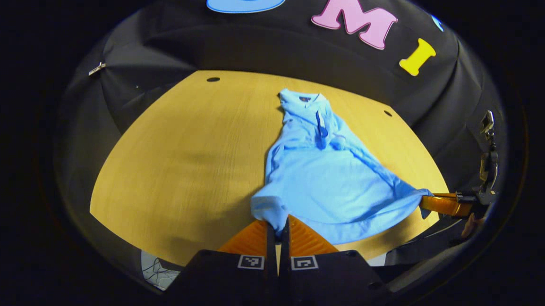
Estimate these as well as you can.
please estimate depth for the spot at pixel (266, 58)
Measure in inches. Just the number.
20.3
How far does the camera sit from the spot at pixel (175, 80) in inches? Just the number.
20.9
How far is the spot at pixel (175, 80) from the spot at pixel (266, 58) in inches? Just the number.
17.3
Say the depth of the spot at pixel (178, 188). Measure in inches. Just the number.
8.1
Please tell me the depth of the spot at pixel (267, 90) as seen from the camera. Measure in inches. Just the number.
19.4
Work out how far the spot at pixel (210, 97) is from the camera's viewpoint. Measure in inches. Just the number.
16.2
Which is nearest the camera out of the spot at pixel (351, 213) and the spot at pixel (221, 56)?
spot at pixel (351, 213)
